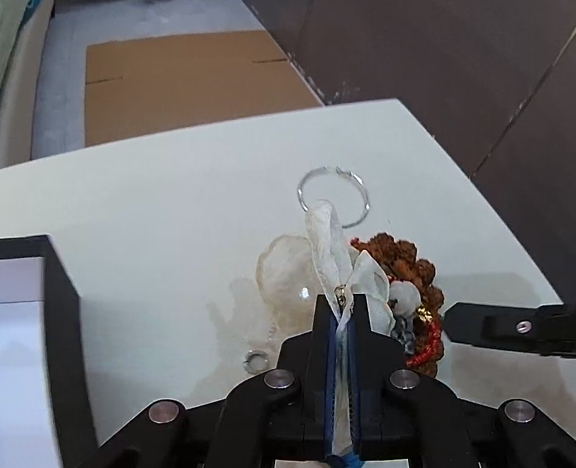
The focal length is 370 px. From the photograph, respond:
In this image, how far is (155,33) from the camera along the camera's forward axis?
3.677 feet

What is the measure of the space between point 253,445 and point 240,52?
4.125 ft

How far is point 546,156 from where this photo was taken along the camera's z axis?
0.51 meters

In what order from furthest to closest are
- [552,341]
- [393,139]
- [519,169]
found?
[519,169]
[393,139]
[552,341]

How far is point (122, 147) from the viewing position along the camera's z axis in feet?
0.79

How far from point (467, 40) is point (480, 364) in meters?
0.63

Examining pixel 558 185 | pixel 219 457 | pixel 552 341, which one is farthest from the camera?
pixel 558 185

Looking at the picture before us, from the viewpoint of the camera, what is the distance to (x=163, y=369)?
170 millimetres

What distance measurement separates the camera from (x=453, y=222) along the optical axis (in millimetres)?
265

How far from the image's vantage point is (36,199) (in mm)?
202

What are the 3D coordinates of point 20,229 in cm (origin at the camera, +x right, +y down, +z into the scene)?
(-16.8, 0.1, 18.8)

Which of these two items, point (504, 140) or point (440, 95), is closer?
point (504, 140)

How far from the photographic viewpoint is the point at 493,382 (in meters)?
0.20

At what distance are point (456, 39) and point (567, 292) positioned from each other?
0.53m

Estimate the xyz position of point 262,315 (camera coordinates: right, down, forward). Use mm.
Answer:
(-15, 44, 199)

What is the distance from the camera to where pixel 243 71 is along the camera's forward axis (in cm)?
107.5

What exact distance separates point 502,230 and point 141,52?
3.843 ft

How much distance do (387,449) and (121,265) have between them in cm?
17.5

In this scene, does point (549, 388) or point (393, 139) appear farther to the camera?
point (393, 139)

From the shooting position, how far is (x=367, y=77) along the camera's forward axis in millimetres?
861

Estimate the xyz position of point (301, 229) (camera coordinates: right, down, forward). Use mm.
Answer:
(9, -3, 235)

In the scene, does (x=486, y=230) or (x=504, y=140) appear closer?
(x=486, y=230)

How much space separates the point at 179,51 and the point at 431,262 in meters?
1.14
